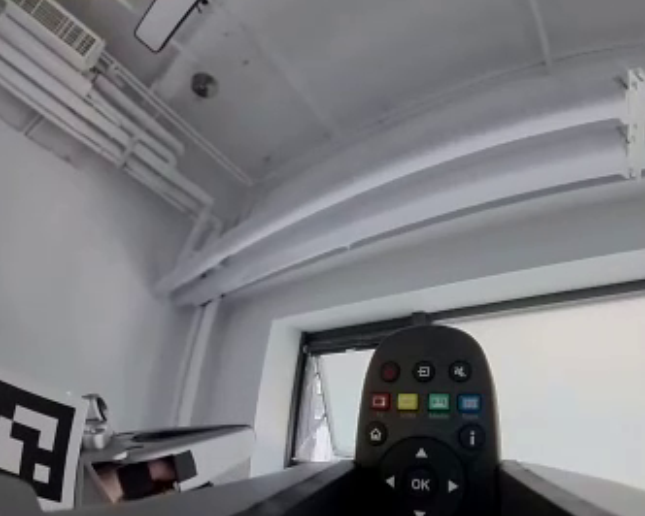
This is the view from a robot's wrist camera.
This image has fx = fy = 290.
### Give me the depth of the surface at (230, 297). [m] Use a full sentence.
In camera coordinates, the surface at (230, 297) has a depth of 2.43 m.

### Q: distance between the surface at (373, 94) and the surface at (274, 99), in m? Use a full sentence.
Measured in 3D, the distance from the surface at (373, 94) to the surface at (274, 99) is 0.76 m.

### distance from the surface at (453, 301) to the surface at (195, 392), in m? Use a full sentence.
The straight-line distance between the surface at (453, 301) and the surface at (195, 392) is 1.87 m.

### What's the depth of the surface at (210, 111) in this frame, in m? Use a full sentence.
The distance from the camera to the surface at (210, 111) is 2.49 m.

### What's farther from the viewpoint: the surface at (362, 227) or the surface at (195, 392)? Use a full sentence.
Between the surface at (362, 227) and the surface at (195, 392), the greater distance from the camera belongs to the surface at (195, 392).

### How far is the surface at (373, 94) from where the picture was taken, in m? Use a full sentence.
The distance from the camera to the surface at (373, 94) is 2.02 m.

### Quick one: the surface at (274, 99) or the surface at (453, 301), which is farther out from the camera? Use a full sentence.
Between the surface at (453, 301) and the surface at (274, 99), the more distant from the lens is the surface at (274, 99).

